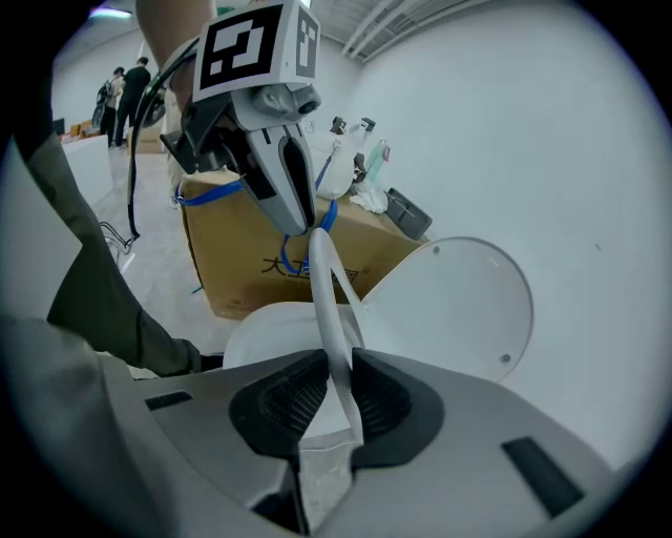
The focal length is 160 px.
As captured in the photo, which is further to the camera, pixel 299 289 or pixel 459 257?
pixel 299 289

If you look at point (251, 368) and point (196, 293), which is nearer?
point (251, 368)

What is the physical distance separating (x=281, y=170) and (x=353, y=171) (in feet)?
1.30

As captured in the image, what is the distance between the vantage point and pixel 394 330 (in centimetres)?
41.3

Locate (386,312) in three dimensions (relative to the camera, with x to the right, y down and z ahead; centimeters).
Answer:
(14.4, 12.8, 45.0)

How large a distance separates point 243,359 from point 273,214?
1.195ft

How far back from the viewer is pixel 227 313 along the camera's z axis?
0.67 m

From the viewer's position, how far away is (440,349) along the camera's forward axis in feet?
0.96

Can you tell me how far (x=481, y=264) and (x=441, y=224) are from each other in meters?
0.39

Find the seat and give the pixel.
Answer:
[328, 305]

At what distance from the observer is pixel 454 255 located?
12.54 inches

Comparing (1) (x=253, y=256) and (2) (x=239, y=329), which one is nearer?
(2) (x=239, y=329)

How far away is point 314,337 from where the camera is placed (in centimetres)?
53.5

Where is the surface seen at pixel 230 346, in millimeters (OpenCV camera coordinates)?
(-257, 184, 315)

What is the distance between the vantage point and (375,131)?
1.17m

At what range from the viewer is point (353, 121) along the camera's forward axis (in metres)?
1.68

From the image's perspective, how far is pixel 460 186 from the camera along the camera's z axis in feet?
1.66

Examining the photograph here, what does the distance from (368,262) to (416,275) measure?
21.8 centimetres
